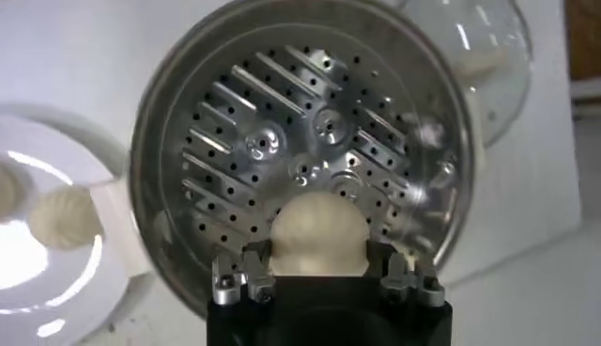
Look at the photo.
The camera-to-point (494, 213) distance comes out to 57.2 cm.
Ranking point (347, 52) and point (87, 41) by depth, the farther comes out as point (87, 41).
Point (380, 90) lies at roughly 33.7 cm from the camera.
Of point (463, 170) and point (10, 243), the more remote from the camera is point (10, 243).
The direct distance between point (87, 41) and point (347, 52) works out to 33.3 cm.
